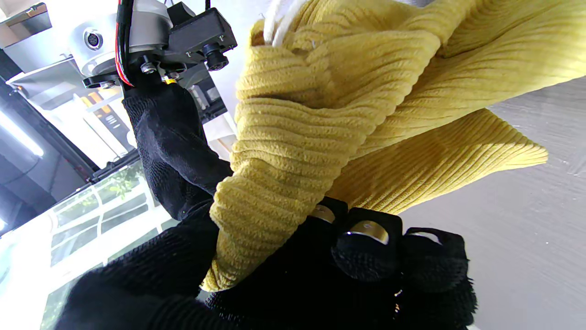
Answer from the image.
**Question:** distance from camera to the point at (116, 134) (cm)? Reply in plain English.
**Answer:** The point at (116, 134) lies at roughly 244.3 cm from the camera.

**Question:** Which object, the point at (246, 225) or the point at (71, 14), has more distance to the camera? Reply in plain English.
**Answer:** Between the point at (71, 14) and the point at (246, 225), the one that lies farther from the camera is the point at (71, 14).

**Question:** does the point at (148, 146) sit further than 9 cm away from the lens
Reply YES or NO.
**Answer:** YES

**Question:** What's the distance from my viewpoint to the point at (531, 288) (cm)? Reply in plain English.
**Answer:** From the viewpoint of this photo, the point at (531, 288) is 27.8 cm away.

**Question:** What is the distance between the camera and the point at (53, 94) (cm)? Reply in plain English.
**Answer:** Measured from the camera, the point at (53, 94) is 209.7 cm away.

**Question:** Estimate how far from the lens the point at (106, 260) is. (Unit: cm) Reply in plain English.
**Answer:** The z-distance from the camera to the point at (106, 260) is 69.8 cm.

